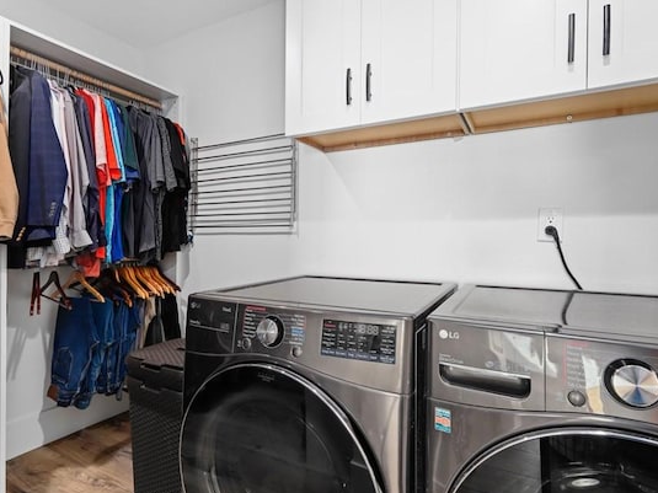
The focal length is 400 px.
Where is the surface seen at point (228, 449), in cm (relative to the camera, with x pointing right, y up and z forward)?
(-28, -56, 110)

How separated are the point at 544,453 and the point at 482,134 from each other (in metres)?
1.15

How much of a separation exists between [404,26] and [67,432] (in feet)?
8.36

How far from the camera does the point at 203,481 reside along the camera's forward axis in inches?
44.9

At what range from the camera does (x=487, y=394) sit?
808 mm

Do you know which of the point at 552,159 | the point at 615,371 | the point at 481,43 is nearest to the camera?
the point at 615,371

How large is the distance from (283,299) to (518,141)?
104 centimetres

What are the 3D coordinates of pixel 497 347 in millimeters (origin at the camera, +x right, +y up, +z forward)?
(341, -204, 808)

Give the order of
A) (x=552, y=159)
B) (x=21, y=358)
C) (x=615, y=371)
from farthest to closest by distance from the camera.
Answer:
(x=21, y=358)
(x=552, y=159)
(x=615, y=371)

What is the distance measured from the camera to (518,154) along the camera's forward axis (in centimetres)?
148

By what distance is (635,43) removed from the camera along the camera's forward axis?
1.03m

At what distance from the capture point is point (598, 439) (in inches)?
27.9

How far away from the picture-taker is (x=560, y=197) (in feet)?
4.63

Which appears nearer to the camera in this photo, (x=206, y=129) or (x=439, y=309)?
(x=439, y=309)

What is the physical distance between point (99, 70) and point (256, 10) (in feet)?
2.79

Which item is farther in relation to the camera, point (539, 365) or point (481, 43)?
point (481, 43)

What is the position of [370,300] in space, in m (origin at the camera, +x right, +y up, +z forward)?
(0.12, -0.16, 1.17)

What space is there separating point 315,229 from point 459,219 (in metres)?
0.66

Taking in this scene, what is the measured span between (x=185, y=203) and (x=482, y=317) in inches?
70.9

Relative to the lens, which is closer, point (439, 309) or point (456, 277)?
point (439, 309)

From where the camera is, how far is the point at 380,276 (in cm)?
173

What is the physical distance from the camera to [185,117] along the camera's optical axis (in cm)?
233

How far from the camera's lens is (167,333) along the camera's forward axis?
224 cm
